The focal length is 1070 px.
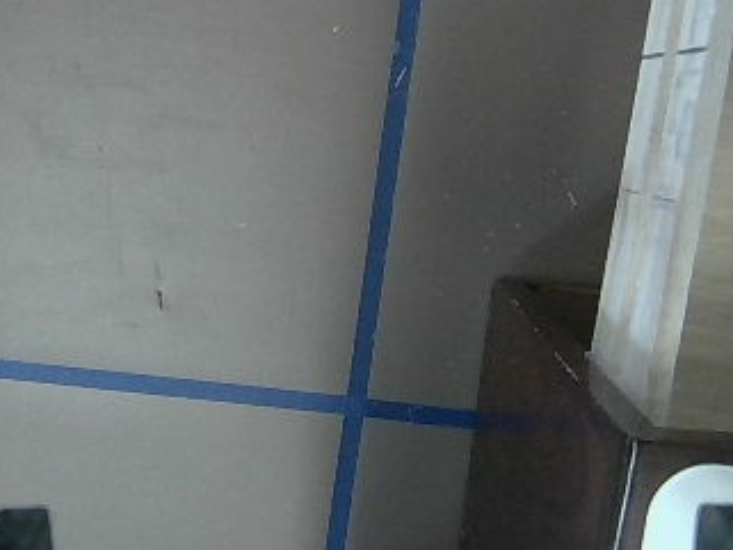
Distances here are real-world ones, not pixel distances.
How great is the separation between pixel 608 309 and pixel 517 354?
0.234 feet

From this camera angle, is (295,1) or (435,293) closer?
(295,1)

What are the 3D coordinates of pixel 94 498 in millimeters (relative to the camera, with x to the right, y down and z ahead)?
(-138, 113, 535)

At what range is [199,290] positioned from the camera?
51.5 cm

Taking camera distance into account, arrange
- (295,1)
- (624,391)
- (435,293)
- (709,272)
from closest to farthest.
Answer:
1. (624,391)
2. (709,272)
3. (295,1)
4. (435,293)

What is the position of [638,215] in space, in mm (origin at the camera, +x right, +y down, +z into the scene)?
(94, -21, 379)

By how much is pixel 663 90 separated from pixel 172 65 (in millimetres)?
228

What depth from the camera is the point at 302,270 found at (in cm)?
51.6

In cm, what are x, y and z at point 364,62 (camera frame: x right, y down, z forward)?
(-0.1, -9.9, 49.6)

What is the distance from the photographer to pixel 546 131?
509mm

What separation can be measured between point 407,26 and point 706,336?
19.7 centimetres

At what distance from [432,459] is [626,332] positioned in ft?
0.616

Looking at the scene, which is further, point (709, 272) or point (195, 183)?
point (195, 183)

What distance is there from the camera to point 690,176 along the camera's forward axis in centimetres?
34.4

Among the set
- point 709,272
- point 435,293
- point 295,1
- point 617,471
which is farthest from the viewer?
point 435,293

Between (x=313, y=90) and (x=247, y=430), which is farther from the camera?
(x=247, y=430)

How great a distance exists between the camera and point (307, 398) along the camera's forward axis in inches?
20.87

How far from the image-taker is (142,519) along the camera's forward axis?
1.769ft

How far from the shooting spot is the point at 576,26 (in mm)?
499

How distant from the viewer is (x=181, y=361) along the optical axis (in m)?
0.522

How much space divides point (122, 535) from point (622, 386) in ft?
0.941

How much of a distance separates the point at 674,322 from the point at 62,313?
295mm

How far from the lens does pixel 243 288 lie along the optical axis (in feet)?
1.693
